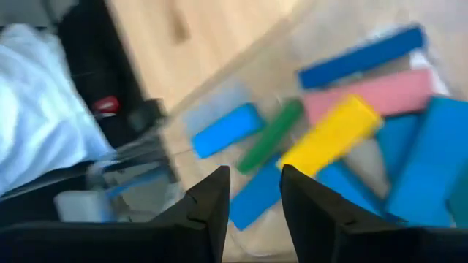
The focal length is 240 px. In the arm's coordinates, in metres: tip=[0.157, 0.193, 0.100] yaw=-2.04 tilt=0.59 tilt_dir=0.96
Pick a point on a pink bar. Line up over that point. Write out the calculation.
Pink bar: at (397, 93)
Spot straight below the gripper: (310, 133)
Error right in the image ≈ 0.047 m
Error up in the image ≈ 0.031 m
Image right, in the arm's axes = (cos(yaw), sin(yaw)) = (cos(-2.04), sin(-2.04)) = (-0.452, -0.892)
Image up, in the arm's axes = (-sin(yaw), cos(yaw)) = (0.892, -0.452)
Move = error right × image right + error up × image up = 0.047 × (-0.452, -0.892) + 0.031 × (0.892, -0.452) = (0.006, -0.056) m
New position = tip + move = (0.157, 0.193) + (0.006, -0.056) = (0.163, 0.137) m
Length of the move = √(0.006² + (-0.056)²) = 0.056 m
Lined up to begin with (within 0.02 m)? 0.056 ≥ 0.02, so no
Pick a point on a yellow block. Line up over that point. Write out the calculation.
Yellow block: at (352, 121)
Spot straight below the gripper: (310, 133)
Error right in the image ≈ 0.026 m
Error up in the image ≈ 0.013 m
Image right, in the arm's axes = (cos(yaw), sin(yaw)) = (cos(-2.04), sin(-2.04)) = (-0.452, -0.892)
Image up, in the arm's axes = (-sin(yaw), cos(yaw)) = (0.892, -0.452)
Move = error right × image right + error up × image up = 0.026 × (-0.452, -0.892) + 0.013 × (0.892, -0.452) = (0.000, -0.029) m
New position = tip + move = (0.157, 0.193) + (0.000, -0.029) = (0.157, 0.164) m
Length of the move = √(0.000² + (-0.029)²) = 0.029 m
Lined up to begin with (within 0.02 m)? 0.029 ≥ 0.02, so no
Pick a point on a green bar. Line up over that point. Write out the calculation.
Green bar: at (275, 131)
Spot straight below the gripper: (310, 133)
Error right in the image ≈ -0.032 m
Error up in the image ≈ -0.005 m
Image right, in the arm's axes = (cos(yaw), sin(yaw)) = (cos(-2.04), sin(-2.04)) = (-0.452, -0.892)
Image up, in the arm's axes = (-sin(yaw), cos(yaw)) = (0.892, -0.452)
Move = error right × image right + error up × image up = -0.032 × (-0.452, -0.892) + (-0.005) × (0.892, -0.452) = (0.010, 0.031) m
New position = tip + move = (0.157, 0.193) + (0.010, 0.031) = (0.167, 0.224) m
Length of the move = √(0.010² + 0.031²) = 0.033 m
Lined up to begin with (within 0.02 m)? 0.033 ≥ 0.02, so no
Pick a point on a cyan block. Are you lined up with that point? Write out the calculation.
Cyan block: at (241, 123)
Spot straight below the gripper: (310, 133)
Error right in the image ≈ -0.062 m
Error up in the image ≈ -0.002 m
Image right, in the arm's axes = (cos(yaw), sin(yaw)) = (cos(-2.04), sin(-2.04)) = (-0.452, -0.892)
Image up, in the arm's axes = (-sin(yaw), cos(yaw)) = (0.892, -0.452)
Move = error right × image right + error up × image up = -0.062 × (-0.452, -0.892) + (-0.002) × (0.892, -0.452) = (0.026, 0.056) m
New position = tip + move = (0.157, 0.193) + (0.026, 0.056) = (0.183, 0.249) m
Length of the move = √(0.026² + 0.056²) = 0.062 m
Lined up (within 0.02 m)? 0.062 ≥ 0.02, so no
